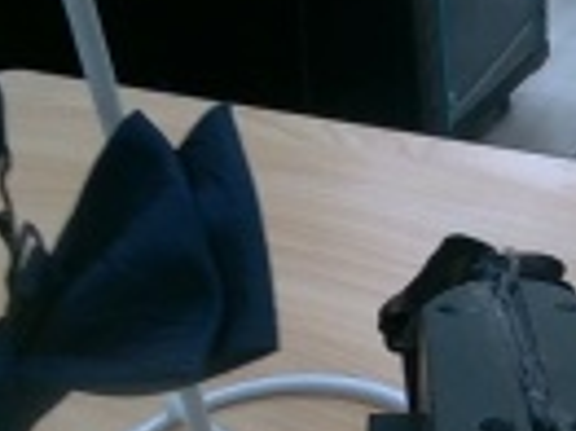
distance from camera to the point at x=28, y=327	16.5 centimetres
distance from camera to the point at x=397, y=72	157.2 centimetres
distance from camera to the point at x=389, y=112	160.2 centimetres
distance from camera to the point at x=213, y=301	15.4 centimetres
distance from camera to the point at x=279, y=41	147.2 centimetres
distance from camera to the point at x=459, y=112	185.1 centimetres
